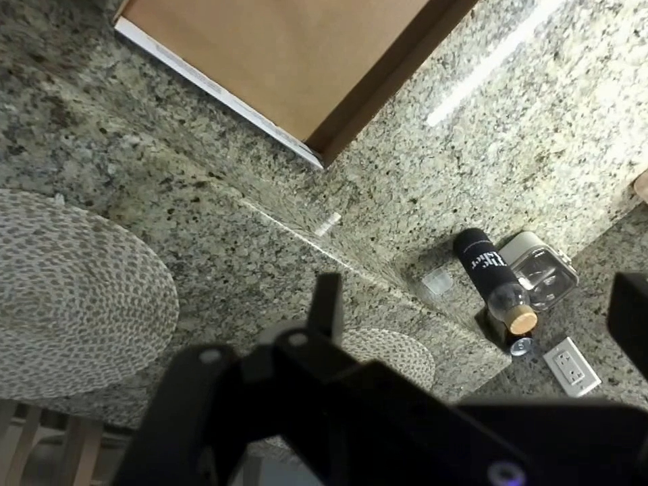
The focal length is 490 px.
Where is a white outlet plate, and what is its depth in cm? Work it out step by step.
Location: (571, 367)
Edges: (556, 379), (585, 359)
Apparent span = √((585 − 556)² + (379 − 359)²) = 35 px
Physical span ≈ 7.2 cm
Depth = focal length × physical span ÷ apparent span = 490 × 7.2 ÷ 35 = 100.8 cm
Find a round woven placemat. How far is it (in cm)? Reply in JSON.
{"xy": [52, 298], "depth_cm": 66.6}
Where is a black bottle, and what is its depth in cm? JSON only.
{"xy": [485, 264], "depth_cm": 89.6}
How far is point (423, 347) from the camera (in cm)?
97.2
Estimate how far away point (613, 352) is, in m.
0.968
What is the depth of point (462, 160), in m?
0.865
